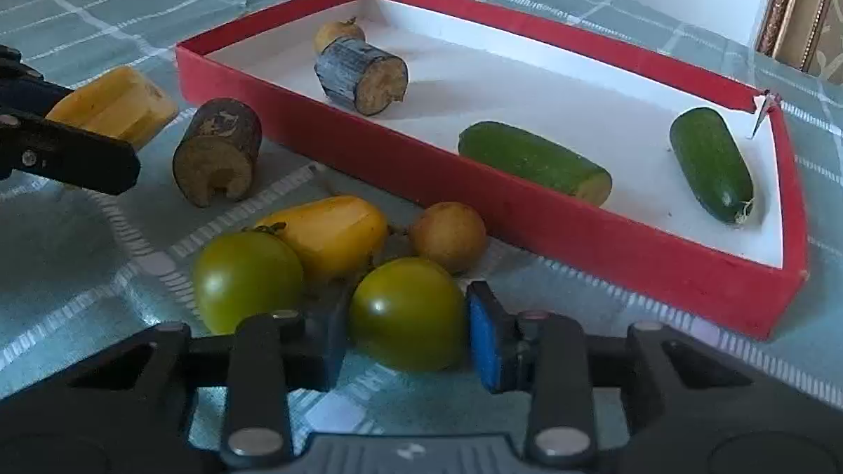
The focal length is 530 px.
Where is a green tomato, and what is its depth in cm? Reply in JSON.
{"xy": [243, 275], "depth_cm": 14.2}
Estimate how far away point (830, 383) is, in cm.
14.5
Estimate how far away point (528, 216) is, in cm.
19.1
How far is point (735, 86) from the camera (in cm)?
29.4
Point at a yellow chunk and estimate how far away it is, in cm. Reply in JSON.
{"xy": [122, 104], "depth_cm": 16.2}
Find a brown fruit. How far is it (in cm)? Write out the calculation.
Location: (450, 234)
Edge pixels: (418, 217), (482, 252)
Apparent size = √((482 - 418)² + (252 - 217)²) = 73 px
Physical size ≈ 2.6 cm
Depth = focal length · physical size / apparent size = 530 · 2.6 / 73 = 18.9 cm
